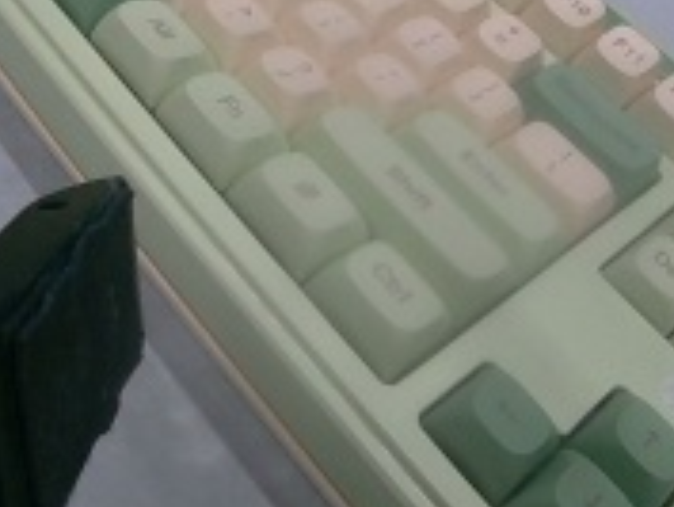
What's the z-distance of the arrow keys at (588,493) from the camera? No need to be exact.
13 centimeters
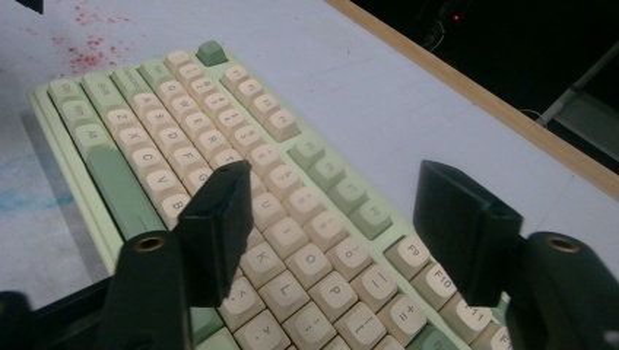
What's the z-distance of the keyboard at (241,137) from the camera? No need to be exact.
20 centimeters
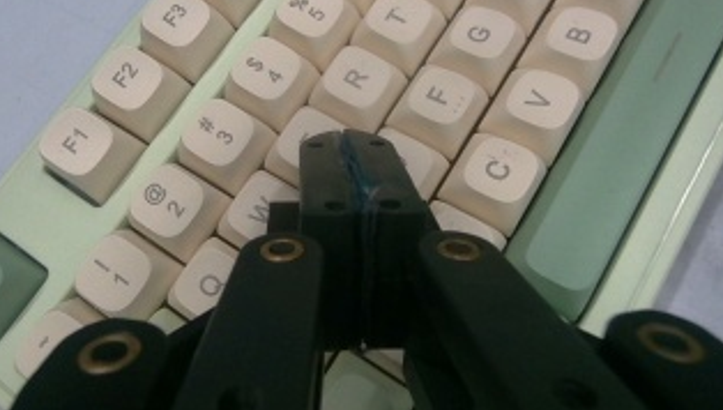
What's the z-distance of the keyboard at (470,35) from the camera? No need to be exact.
12 centimeters
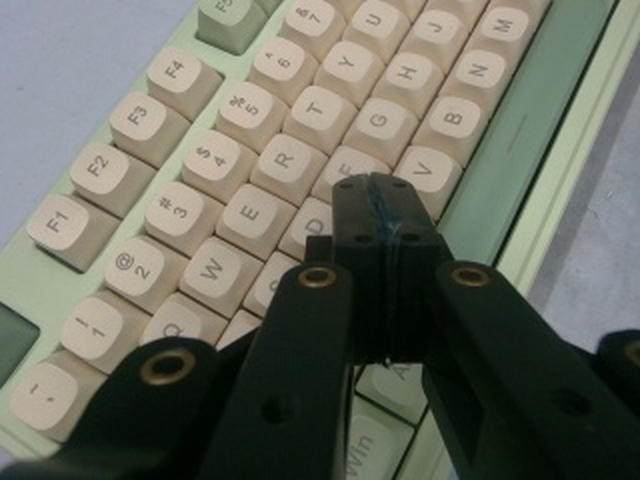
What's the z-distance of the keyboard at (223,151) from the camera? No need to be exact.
13 centimeters
